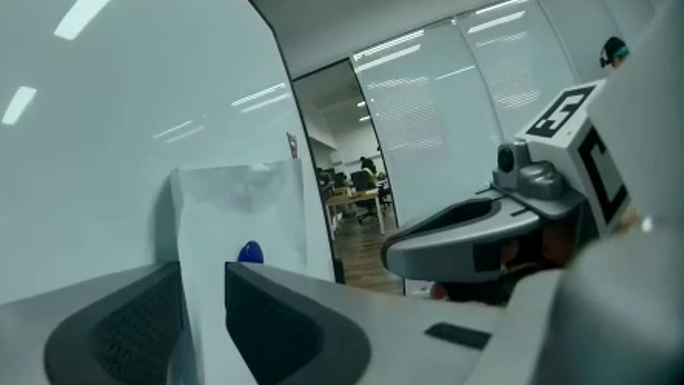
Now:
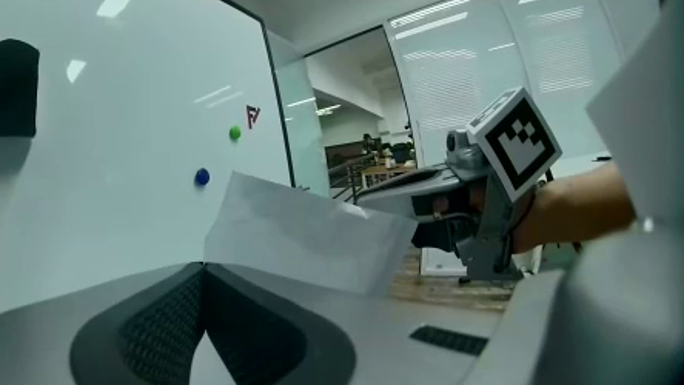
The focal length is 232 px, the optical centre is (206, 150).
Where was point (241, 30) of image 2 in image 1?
[258, 33]
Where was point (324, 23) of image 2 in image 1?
[289, 57]
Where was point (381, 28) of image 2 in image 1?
[347, 60]
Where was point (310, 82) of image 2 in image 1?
hidden
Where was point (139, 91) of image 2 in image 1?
[148, 75]
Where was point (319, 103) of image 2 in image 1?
hidden
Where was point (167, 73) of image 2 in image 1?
[197, 53]
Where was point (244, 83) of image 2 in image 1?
[279, 100]
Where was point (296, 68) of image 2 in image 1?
hidden
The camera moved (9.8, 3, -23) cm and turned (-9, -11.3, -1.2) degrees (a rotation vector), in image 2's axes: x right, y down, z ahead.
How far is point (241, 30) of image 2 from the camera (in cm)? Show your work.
Same point in image 1: (258, 33)
Lens distortion: too large to triangulate
Depth by eye ≈ 58.5 cm
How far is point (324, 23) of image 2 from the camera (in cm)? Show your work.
Same point in image 1: (289, 57)
Lens distortion: too large to triangulate
Depth by eye ≈ 226.6 cm
